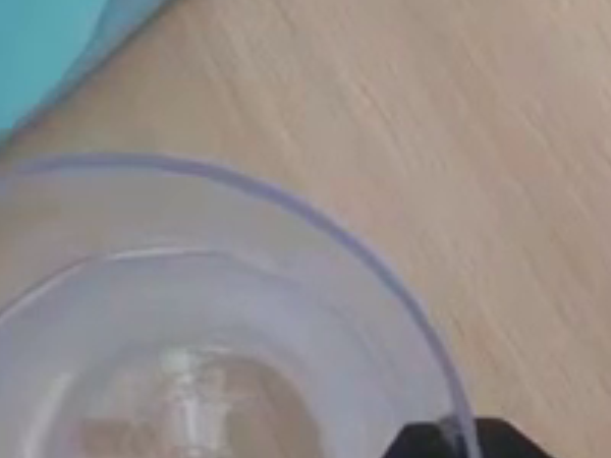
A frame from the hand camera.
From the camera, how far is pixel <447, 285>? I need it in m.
0.167 m
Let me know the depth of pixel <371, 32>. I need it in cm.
17.5 cm
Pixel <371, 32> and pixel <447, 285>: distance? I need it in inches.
1.8 in
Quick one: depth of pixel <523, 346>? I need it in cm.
16.6 cm
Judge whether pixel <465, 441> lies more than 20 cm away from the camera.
no
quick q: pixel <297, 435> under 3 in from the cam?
no
